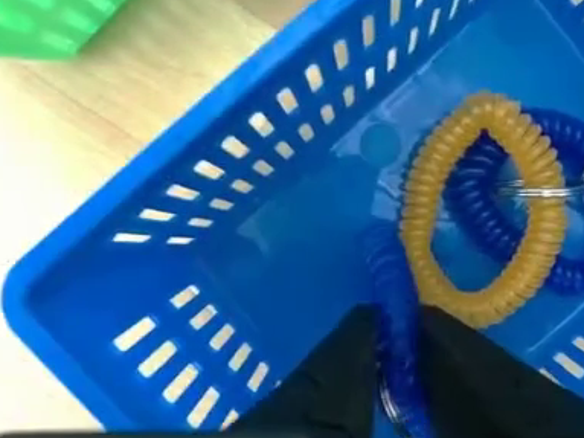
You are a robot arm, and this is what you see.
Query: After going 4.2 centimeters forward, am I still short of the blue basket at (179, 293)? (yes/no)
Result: no
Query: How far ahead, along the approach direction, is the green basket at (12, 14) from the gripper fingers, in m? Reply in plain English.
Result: Along where the gripper points, the separation between its tips and the green basket at (12, 14) is 0.011 meters.
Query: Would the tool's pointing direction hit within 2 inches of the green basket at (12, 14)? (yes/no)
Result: no
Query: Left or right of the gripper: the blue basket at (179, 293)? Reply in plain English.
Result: Measured against the claw, the blue basket at (179, 293) lies left.
